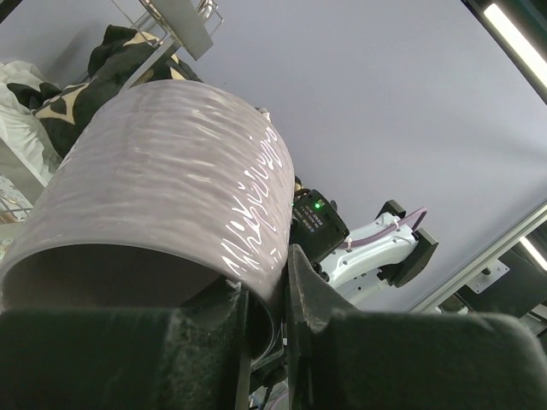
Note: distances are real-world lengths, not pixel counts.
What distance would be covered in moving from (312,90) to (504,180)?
0.542 meters

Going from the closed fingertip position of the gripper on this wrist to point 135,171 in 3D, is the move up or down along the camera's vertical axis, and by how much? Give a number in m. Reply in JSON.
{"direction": "up", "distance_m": 0.030}

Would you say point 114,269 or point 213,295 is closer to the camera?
point 213,295

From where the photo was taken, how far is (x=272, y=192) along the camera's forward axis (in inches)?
4.83

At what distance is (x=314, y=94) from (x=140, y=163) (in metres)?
0.812

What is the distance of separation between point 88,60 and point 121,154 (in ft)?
2.986

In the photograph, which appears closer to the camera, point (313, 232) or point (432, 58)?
point (313, 232)

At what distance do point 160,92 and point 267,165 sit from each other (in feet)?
0.160

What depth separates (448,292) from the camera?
863 mm

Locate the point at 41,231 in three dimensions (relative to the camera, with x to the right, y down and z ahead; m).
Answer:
(-0.062, 0.006, 0.087)

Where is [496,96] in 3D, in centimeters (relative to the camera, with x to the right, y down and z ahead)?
(54.9, -28.0, 81.5)

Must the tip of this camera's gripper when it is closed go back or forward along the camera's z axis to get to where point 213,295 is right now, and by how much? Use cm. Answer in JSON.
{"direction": "back", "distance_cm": 6.2}

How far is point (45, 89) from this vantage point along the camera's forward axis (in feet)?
2.270

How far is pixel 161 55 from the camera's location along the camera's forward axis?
0.422 metres

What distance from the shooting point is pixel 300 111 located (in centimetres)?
85.4

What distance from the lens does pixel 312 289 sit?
92 millimetres

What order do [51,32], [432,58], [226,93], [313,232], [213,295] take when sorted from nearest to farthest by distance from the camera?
[213,295]
[226,93]
[313,232]
[51,32]
[432,58]

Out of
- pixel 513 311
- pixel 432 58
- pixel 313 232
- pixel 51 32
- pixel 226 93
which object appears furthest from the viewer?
pixel 513 311

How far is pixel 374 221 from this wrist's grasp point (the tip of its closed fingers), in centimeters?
34.6

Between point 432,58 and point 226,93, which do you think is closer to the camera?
point 226,93

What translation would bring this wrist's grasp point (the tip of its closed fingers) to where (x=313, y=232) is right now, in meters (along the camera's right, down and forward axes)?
(0.038, 0.002, 0.151)

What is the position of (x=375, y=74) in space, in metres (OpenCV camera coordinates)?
(0.252, -0.339, 0.830)

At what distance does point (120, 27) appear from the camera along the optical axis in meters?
0.751

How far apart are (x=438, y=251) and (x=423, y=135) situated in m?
0.307

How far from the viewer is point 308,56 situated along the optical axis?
2.746 feet

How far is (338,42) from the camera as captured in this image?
82.8cm

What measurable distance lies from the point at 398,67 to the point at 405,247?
0.562 metres
